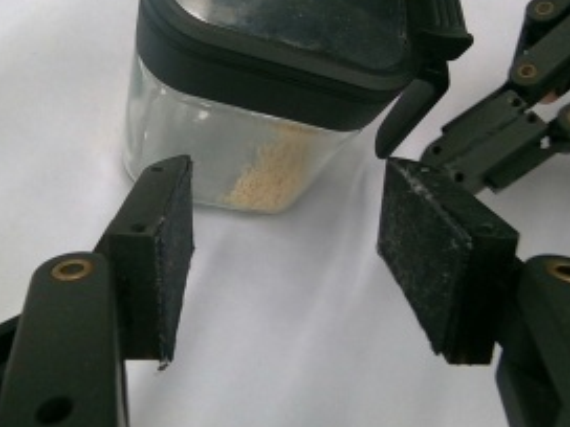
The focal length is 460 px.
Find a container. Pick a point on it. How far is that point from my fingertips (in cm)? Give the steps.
Where the fingertips would meet: at (283, 194), depth ≈ 11.2 cm
Container: at (283, 45), depth ≈ 11.0 cm
Forward = object depth − fingertip depth = 11.0 − 11.2 = -0.2 cm
Right of the fingertips ≈ 0.0 cm
Down from the fingertips ≈ -3.6 cm
Straight-line distance = √(forward² + right² + down²) = √((-0.2)² + 0.0² + (-3.6)²) = 3.6 cm
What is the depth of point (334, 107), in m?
0.12
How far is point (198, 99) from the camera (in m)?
0.12
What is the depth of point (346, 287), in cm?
18.3
